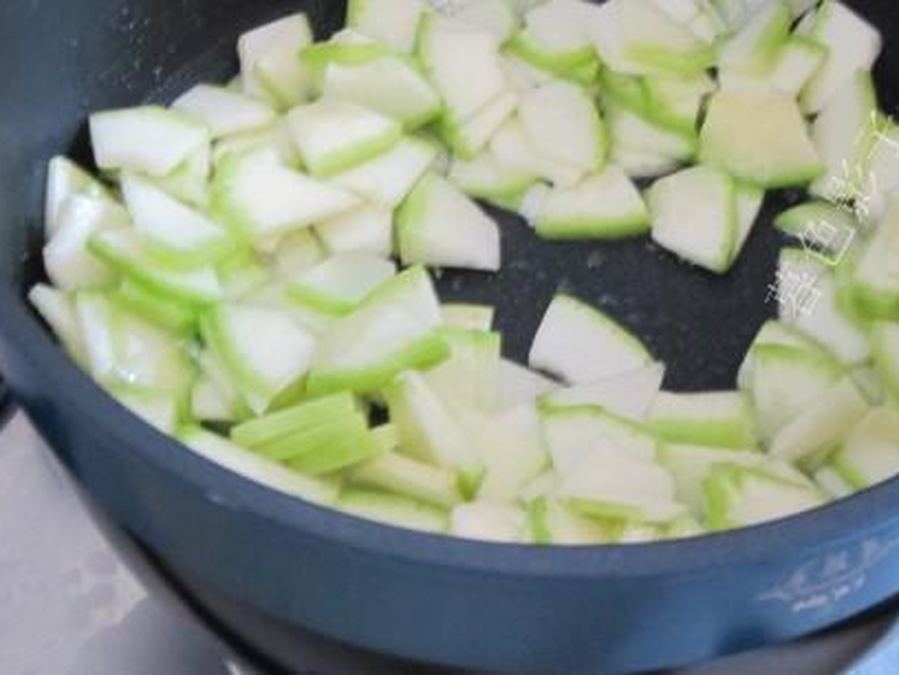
The distance from the camera to the diced zucchini piece at 258,466 is six hundred eighteen millimetres.
